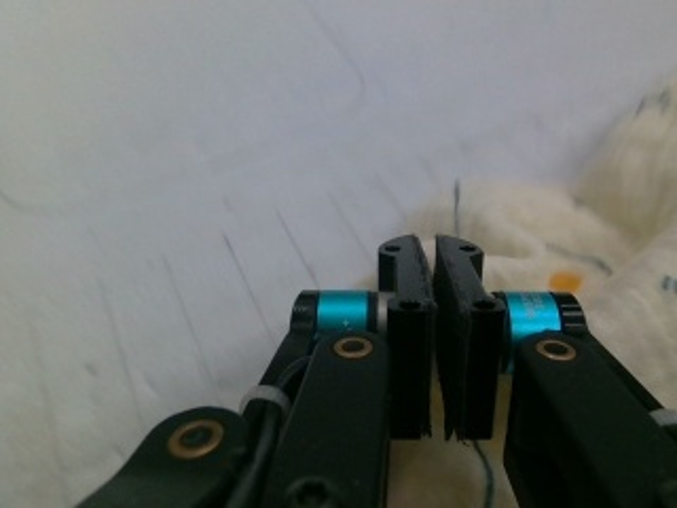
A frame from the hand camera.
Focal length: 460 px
Which is farther away in this picture, the point at (580, 49) or the point at (193, 314)?
Answer: point at (580, 49)
Distance from camera: which is greater, the point at (345, 83) or the point at (30, 451)?
Answer: point at (345, 83)
I wonder if the point at (464, 291) is further away from the camera than the point at (620, 119). True or false?
Answer: False
How far away from the viewer does the point at (202, 293) sit in centimetres?
Answer: 14.6
What is the Euclidean distance between the point at (202, 293) and the point at (345, 83) in centimetres?
Answer: 11.2
